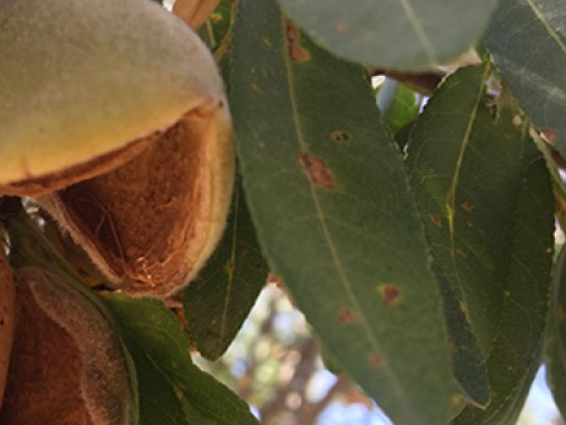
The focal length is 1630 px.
For the surface at [64, 252] and the surface at [287, 93], whose distance to the camera is larger?
1. the surface at [287, 93] 2. the surface at [64, 252]
2.
Would you say the elongated leaf at [485, 232] is behind the surface at [391, 38], depth-wise, from the camera's view?
1. Yes 2. No
1.
distance camera the surface at [54, 316]
1. 19.9 centimetres 2. 32.1 centimetres 3. 83.7 centimetres 4. 51.8 centimetres
1.
